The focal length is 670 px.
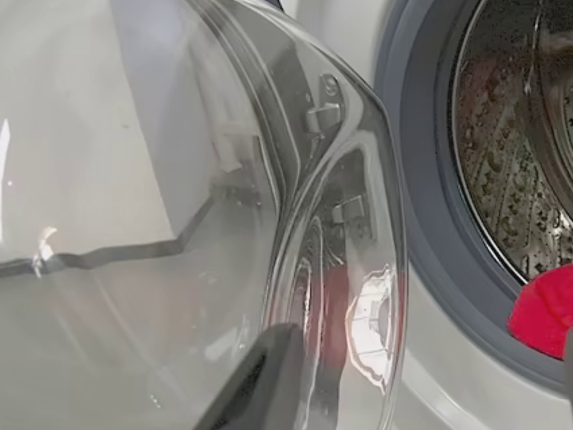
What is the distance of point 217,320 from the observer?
0.258 meters

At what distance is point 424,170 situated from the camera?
0.500 meters

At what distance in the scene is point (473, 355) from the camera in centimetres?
49.4

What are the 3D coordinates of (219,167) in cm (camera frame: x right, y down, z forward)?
(-2.5, -1.8, 26.1)

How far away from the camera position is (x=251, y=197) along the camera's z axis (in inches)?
10.55

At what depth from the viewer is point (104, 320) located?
0.778 ft

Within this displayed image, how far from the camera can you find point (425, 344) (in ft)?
1.729

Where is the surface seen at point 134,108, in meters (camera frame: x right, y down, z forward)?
(-0.053, -0.038, 0.248)

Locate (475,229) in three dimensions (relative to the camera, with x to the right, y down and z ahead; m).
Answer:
(0.154, 0.012, 0.529)

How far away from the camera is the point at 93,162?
239mm

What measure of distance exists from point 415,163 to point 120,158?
292 millimetres

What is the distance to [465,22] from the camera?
476 mm

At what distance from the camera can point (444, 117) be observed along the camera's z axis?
0.514 m
